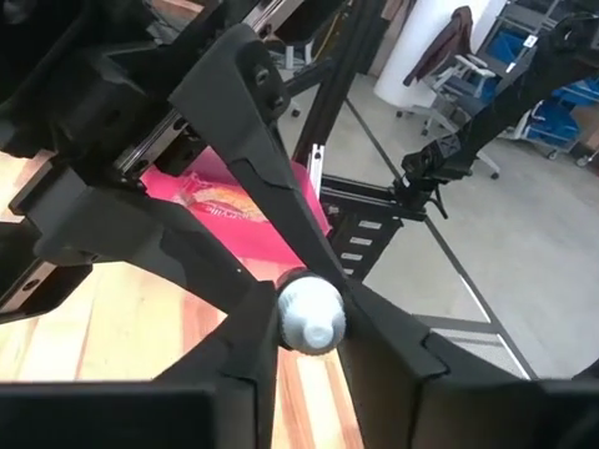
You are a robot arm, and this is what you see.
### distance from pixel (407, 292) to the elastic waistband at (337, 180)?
I can't find the elastic waistband in this picture.

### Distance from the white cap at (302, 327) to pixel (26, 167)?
Just about 62.0 cm.

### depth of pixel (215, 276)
13.5 cm, roughly.

